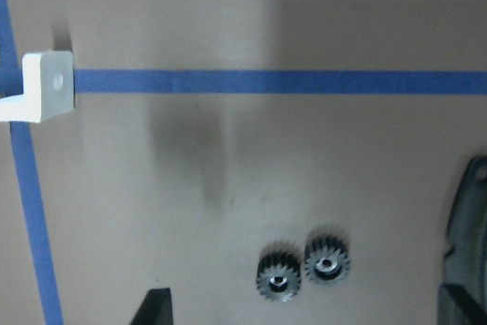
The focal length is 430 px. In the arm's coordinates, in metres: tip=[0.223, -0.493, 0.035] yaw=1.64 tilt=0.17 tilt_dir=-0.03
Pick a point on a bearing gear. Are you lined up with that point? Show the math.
Bearing gear: at (277, 280)
Going straight down, the gripper lands at: (296, 230)
Error right in the image ≈ -0.009 m
Error up in the image ≈ -0.026 m
Image right, in the arm's axes = (cos(yaw), sin(yaw)) = (cos(1.64), sin(1.64)) = (-0.069, 0.998)
Image up, in the arm's axes = (-sin(yaw), cos(yaw)) = (-0.998, -0.069)
Move = error right · image right + error up · image up = -0.009 · (-0.069, 0.998) + (-0.026) · (-0.998, -0.069) = (0.027, -0.007) m
New position = tip + move = (0.223, -0.493) + (0.027, -0.007) = (0.250, -0.500) m
Length of the move = √(0.027² + (-0.007)²) = 0.028 m
Lined up (within 0.02 m)? 0.028 ≥ 0.02, so no
